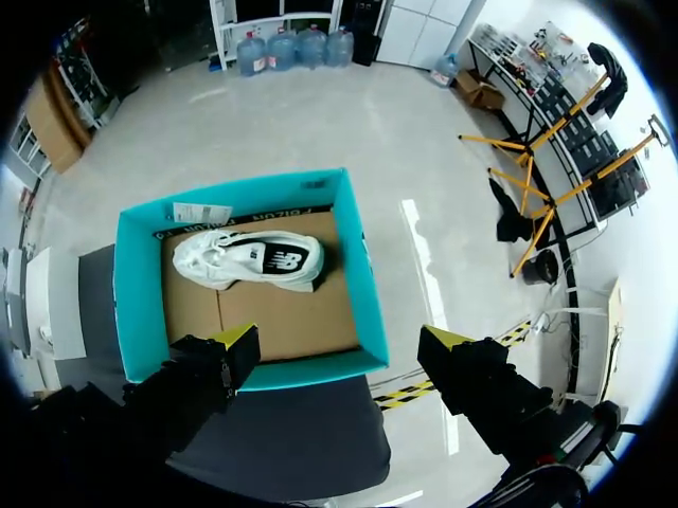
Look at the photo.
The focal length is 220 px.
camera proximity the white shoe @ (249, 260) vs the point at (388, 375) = the white shoe @ (249, 260)
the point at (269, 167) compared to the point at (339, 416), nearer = the point at (339, 416)
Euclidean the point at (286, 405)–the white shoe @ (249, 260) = 287 mm
